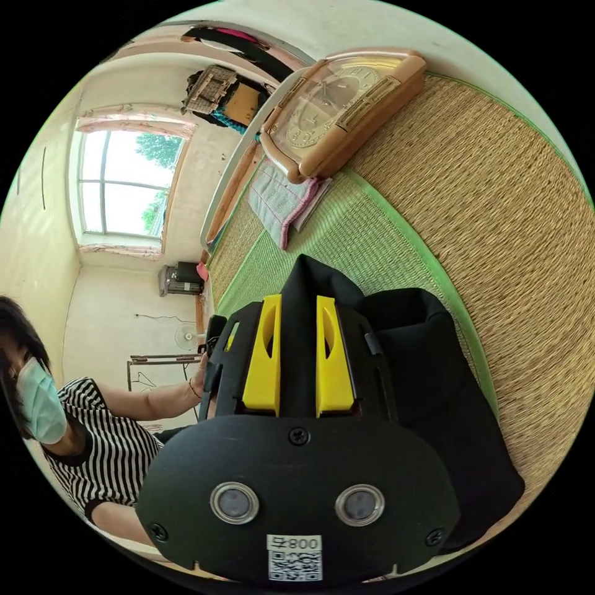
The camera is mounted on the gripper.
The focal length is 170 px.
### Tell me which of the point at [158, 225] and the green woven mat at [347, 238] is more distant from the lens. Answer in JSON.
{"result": "point at [158, 225]"}

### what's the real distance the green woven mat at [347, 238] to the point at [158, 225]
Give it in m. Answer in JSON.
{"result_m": 5.007}

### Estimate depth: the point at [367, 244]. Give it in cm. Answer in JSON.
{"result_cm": 32.1}

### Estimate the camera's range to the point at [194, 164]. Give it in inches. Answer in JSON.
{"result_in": 88.8}

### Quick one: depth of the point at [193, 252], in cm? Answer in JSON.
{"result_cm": 409.6}

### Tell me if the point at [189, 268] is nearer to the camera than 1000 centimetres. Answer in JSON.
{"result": true}

